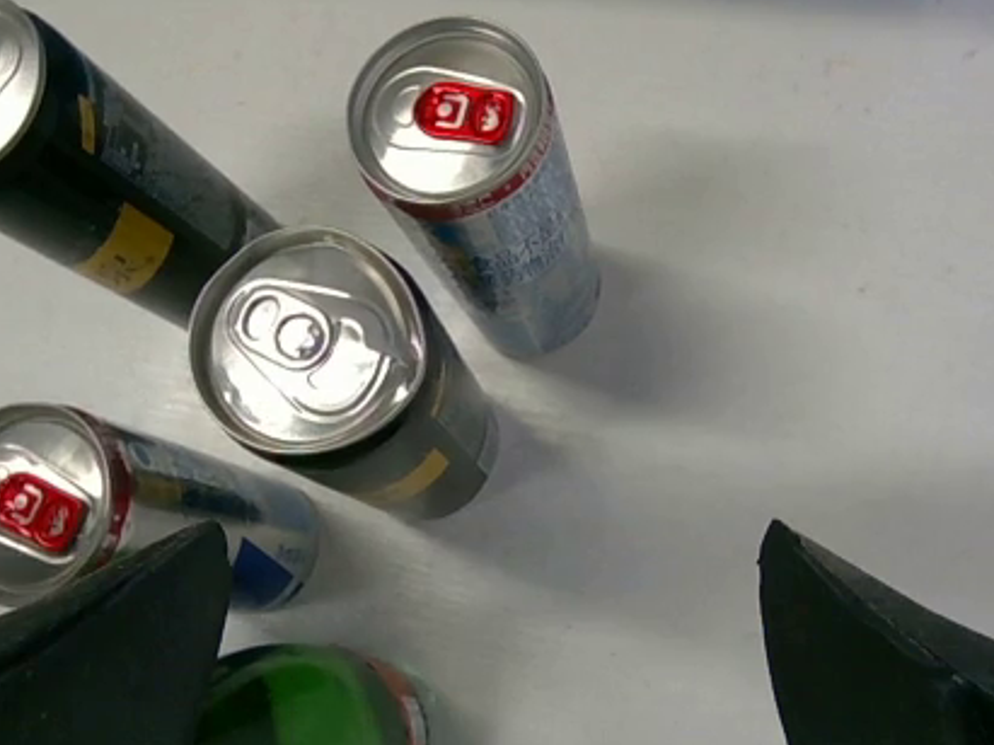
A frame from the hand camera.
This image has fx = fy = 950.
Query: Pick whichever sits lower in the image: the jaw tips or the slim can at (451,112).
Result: The jaw tips.
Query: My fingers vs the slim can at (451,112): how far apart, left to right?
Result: Left: 0.014 m.
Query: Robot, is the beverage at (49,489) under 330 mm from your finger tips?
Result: Yes.
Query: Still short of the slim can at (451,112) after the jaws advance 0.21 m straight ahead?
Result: No.
